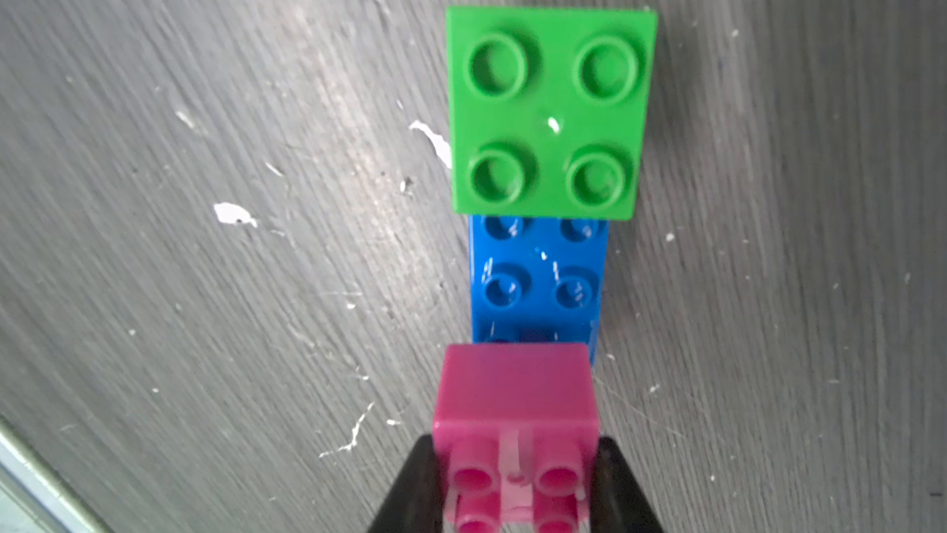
1. Would the pink brick go between two walls 0.05 m apart?
Yes.
2. please estimate depth for the pink brick
0.087 m.
